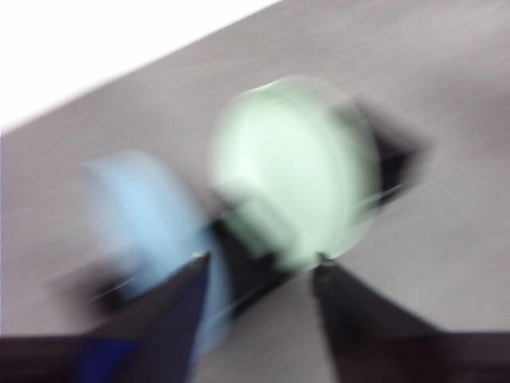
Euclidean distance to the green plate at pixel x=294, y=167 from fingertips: 28.3 centimeters
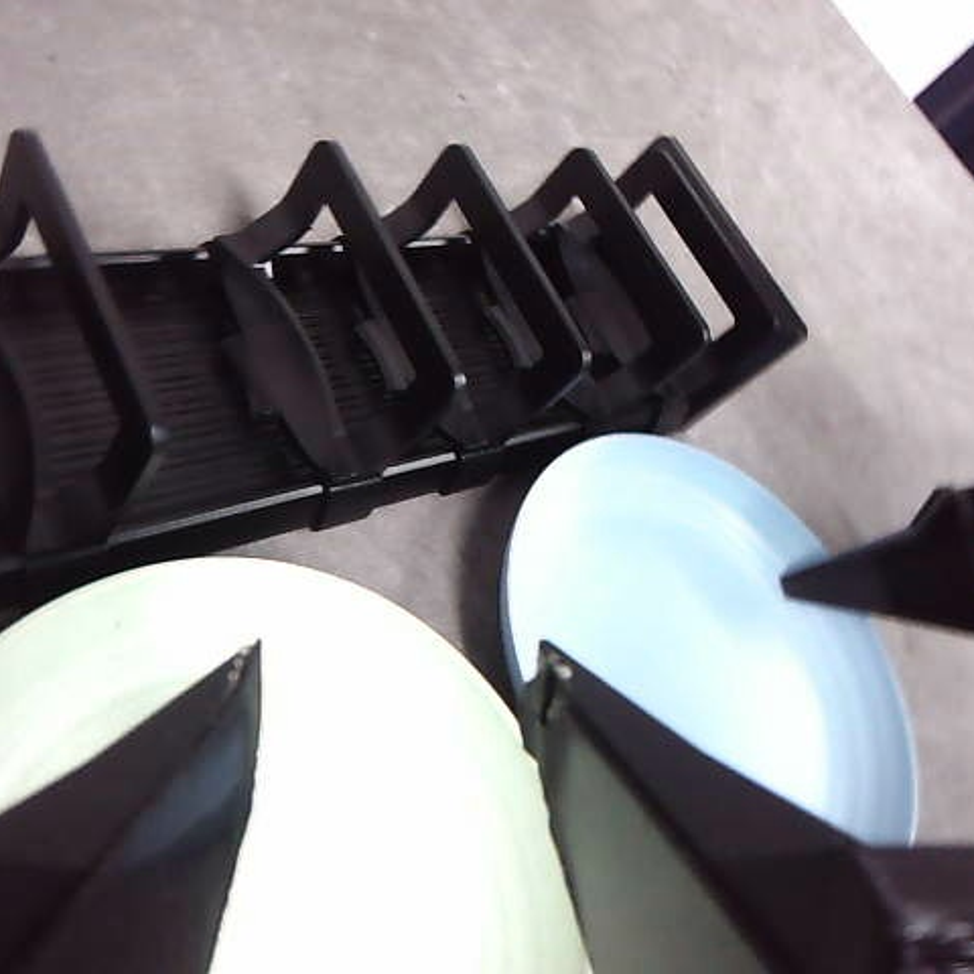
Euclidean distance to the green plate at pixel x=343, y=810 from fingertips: 17.8 centimeters
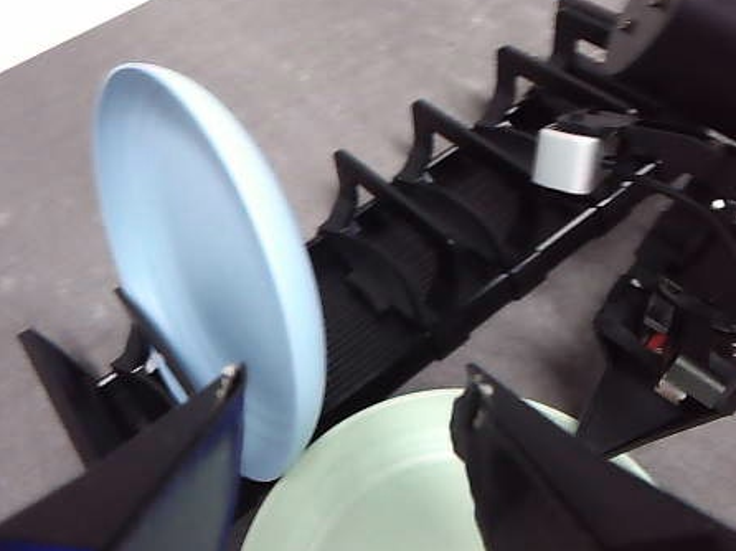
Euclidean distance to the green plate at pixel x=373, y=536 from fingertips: 27.1 centimeters
